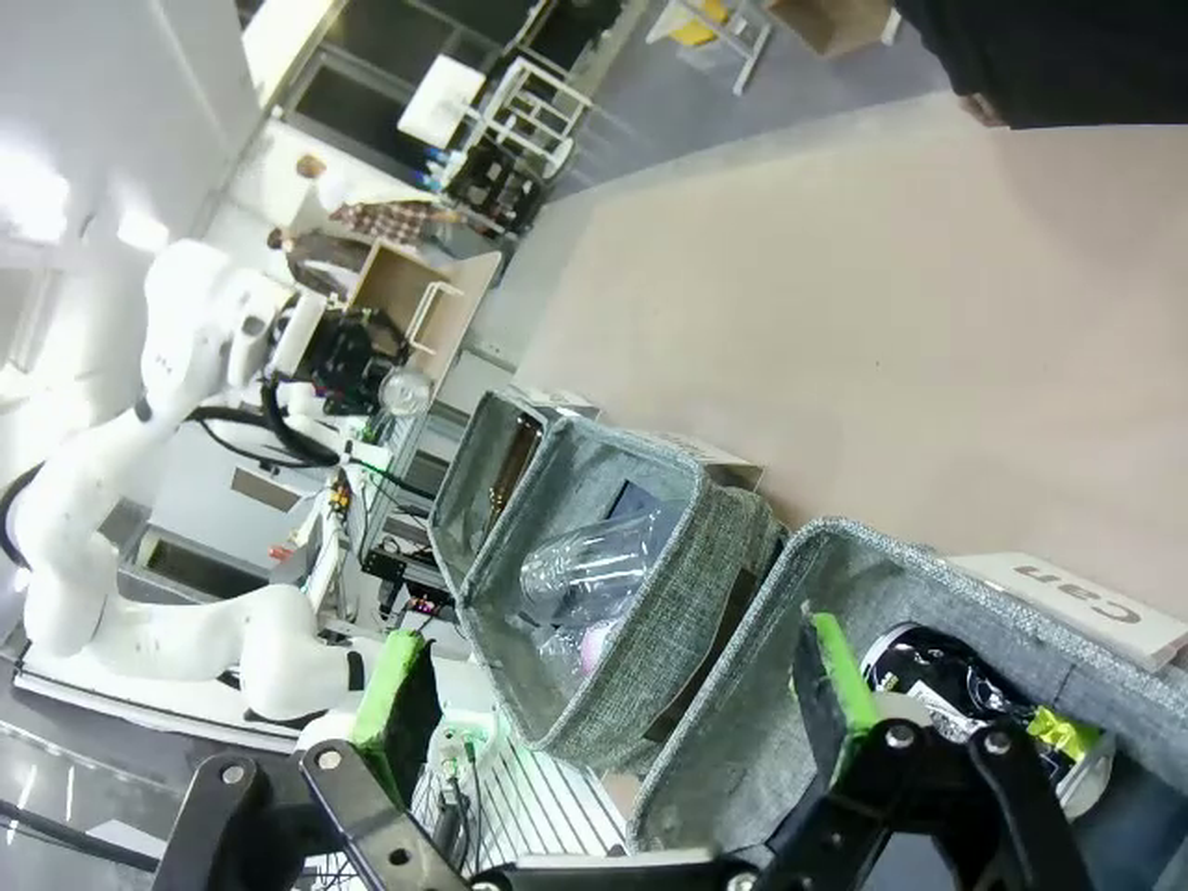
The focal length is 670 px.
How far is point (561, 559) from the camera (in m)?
0.664
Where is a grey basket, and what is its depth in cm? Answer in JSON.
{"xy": [728, 529], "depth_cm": 41.8}
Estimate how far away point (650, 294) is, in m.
0.779
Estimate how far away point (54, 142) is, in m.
2.184
